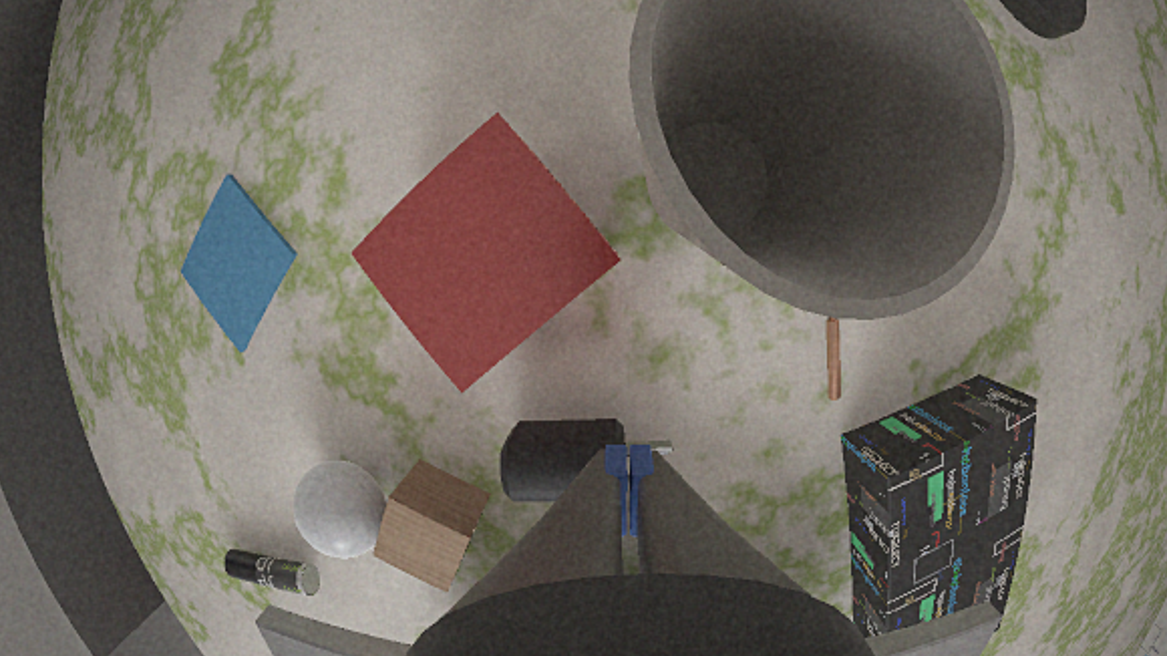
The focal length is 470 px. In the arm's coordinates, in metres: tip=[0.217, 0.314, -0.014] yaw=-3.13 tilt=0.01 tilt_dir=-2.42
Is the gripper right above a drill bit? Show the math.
Drill bit: at (834, 359)
Going straight down, the gripper lands at: (626, 450)
Gap right in the image ≈ 0.083 m
Gap up in the image ≈ 0.026 m
Image right, in the arm's axes = (cos(yaw), sin(yaw)) = (cos(-3.13), sin(-3.13)) = (-1.000, -0.012)
Image up, in the arm's axes = (-sin(yaw), cos(yaw)) = (0.012, -1.000)
Move = gap right × image right + gap up × image up = 0.083 × (-1.000, -0.012) + 0.026 × (0.012, -1.000) = (-0.083, -0.027) m
Goal = tip + move = (0.217, 0.314) + (-0.083, -0.027) = (0.134, 0.287) m
Distance to move = √((-0.083)² + (-0.027)²) = 0.087 m
Lined up (within 0.02 m)? 0.087 ≥ 0.02, so no
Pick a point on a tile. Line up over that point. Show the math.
Tile: at (236, 262)
Going straight down, the gripper lands at: (626, 450)
Gap right in the image ≈ -0.179 m
Gap up in the image ≈ 0.065 m
Image right, in the arm's axes = (cos(yaw), sin(yaw)) = (cos(-3.13), sin(-3.13)) = (-1.000, -0.012)
Image up, in the arm's axes = (-sin(yaw), cos(yaw)) = (0.012, -1.000)
Move = gap right × image right + gap up × image up = -0.179 × (-1.000, -0.012) + 0.065 × (0.012, -1.000) = (0.180, -0.063) m
Goal = tip + move = (0.217, 0.314) + (0.180, -0.063) = (0.397, 0.251) m
Distance to move = √(0.180² + (-0.063)²) = 0.191 m
Lined up before the move (within 0.02 m)? 0.191 ≥ 0.02, so no
